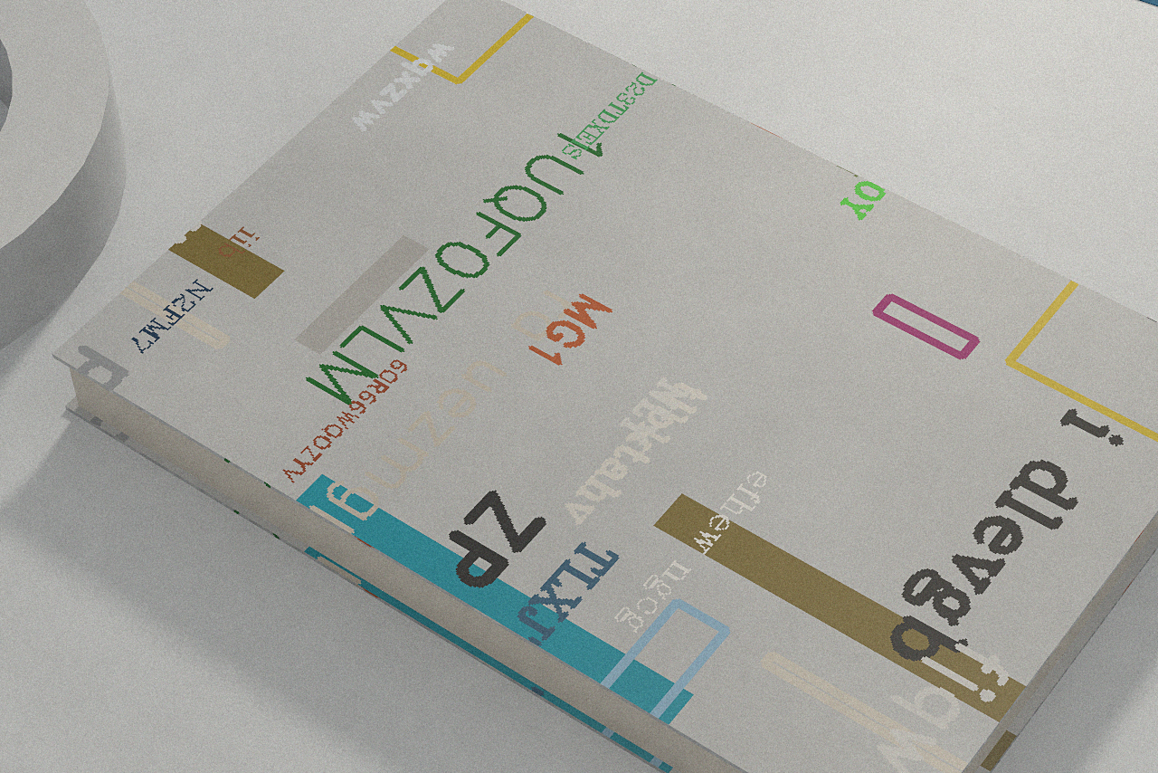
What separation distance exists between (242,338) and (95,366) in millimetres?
27

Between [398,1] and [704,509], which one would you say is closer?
[704,509]

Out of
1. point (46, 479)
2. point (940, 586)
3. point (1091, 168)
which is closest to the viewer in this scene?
point (940, 586)

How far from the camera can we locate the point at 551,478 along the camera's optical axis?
1.588 ft

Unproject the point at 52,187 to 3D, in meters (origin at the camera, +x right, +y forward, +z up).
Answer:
(-0.099, 0.520, 0.037)

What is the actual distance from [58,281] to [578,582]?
128 mm

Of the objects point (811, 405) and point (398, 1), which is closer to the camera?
point (811, 405)

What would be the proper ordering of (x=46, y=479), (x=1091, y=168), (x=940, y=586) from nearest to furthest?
1. (x=940, y=586)
2. (x=46, y=479)
3. (x=1091, y=168)

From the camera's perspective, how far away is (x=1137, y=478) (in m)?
0.482

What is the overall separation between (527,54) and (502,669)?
5.43 inches

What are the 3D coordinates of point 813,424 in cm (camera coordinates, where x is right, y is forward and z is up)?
(4.2, 49.1, -0.7)

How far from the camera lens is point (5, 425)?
514 mm

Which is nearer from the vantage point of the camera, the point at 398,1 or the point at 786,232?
the point at 786,232

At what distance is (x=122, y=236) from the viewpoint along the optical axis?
545 millimetres

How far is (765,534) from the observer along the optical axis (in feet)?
1.560

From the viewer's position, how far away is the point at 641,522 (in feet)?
1.567

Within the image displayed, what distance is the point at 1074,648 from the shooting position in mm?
477

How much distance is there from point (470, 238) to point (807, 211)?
0.209ft

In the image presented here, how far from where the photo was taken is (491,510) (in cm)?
48.0

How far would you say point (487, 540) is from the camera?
1.560 ft

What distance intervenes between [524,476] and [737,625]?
0.159 feet

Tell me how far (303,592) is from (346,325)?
0.051 metres

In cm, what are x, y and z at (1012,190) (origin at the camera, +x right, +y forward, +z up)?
(8.6, 54.9, 3.9)
